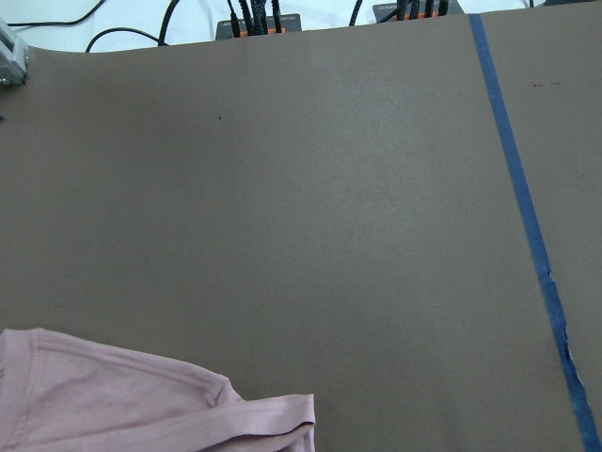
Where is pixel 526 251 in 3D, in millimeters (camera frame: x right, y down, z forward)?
(151, 18, 292)

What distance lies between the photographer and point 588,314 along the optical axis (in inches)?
10.87

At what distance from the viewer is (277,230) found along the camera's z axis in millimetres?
306

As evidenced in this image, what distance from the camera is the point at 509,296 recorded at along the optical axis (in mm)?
282

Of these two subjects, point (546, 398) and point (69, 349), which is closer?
point (546, 398)

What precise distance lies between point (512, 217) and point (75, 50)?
50.7cm

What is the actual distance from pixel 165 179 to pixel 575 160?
30.1 centimetres

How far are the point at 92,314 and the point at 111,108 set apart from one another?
16.5 centimetres

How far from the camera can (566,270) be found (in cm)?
28.7

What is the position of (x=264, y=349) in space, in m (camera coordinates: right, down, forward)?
(-0.024, 0.080, 0.278)

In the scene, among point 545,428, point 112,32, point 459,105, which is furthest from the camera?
point 112,32

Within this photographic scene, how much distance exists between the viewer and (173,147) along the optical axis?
1.098 feet

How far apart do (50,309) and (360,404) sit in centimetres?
21.4

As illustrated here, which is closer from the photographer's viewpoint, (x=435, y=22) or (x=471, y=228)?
(x=471, y=228)

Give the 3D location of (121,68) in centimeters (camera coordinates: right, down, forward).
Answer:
(-15.1, -13.1, 36.4)

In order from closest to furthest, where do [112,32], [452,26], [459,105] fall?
1. [459,105]
2. [452,26]
3. [112,32]

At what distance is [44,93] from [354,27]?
0.863 ft

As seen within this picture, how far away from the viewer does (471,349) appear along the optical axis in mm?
272

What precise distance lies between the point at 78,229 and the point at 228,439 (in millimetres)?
179

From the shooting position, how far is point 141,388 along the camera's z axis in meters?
0.272

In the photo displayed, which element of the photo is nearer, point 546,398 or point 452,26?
point 546,398

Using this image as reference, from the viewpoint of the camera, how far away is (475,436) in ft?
0.835

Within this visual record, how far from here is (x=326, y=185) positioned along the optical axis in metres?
0.317
